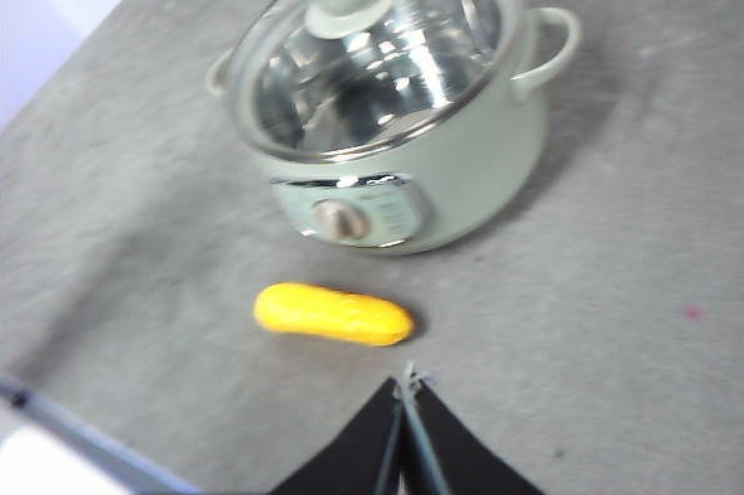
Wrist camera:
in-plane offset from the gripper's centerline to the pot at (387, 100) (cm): left by 2 and up by 4
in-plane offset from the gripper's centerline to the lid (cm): left by 5 and up by 7
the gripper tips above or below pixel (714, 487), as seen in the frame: above
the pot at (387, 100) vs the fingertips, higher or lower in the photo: higher
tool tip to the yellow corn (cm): 33
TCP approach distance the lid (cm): 42
